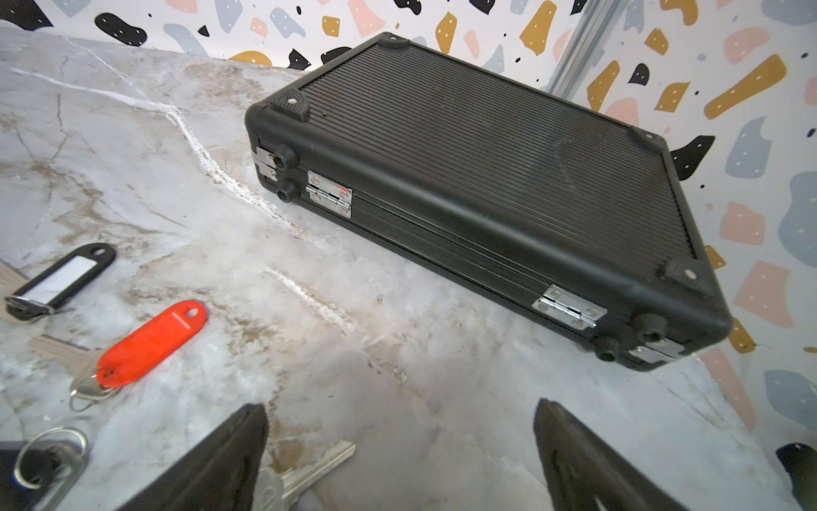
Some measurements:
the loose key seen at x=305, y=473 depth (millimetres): 128
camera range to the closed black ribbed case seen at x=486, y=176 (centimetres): 17.8
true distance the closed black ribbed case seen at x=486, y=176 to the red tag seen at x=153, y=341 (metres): 0.202
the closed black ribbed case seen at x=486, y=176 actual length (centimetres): 28.2
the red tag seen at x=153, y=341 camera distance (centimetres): 14.6
